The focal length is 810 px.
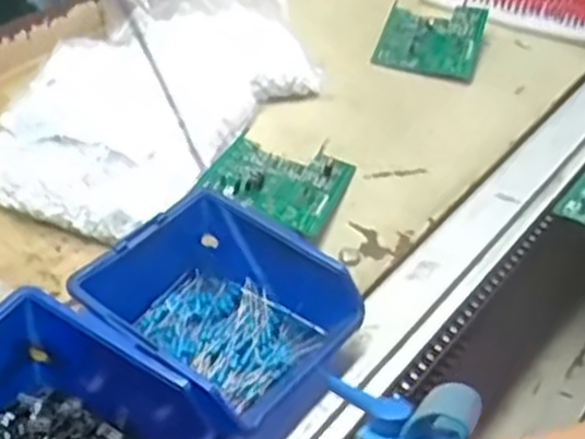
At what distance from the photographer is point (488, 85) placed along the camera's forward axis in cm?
76.4

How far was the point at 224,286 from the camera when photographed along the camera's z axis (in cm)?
51.6

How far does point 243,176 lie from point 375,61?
0.833 ft

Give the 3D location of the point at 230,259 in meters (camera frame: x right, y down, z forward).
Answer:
(-0.039, 0.025, 0.515)

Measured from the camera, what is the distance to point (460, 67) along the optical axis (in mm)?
754

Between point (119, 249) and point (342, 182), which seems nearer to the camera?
point (119, 249)

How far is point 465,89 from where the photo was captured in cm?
75.2

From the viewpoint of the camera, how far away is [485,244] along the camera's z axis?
56.4 cm

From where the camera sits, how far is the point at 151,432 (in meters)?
0.435

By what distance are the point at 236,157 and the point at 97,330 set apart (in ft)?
0.763

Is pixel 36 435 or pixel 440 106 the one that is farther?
pixel 440 106

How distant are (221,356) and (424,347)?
12.2 centimetres

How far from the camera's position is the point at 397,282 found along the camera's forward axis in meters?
0.528

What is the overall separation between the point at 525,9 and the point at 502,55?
0.291 feet

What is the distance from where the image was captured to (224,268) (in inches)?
20.40

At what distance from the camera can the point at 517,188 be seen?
605 millimetres

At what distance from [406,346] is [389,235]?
0.386 feet

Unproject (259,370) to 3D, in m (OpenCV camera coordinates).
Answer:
(-0.019, 0.086, 0.470)

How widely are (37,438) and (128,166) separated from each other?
214 millimetres

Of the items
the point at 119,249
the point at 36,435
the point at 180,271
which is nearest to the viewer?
the point at 36,435

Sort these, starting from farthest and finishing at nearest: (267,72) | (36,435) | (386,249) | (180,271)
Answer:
(267,72) → (386,249) → (180,271) → (36,435)

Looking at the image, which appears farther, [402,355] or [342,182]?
[342,182]

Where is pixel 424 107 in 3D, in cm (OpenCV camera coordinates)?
(11.7, -10.0, 72.2)
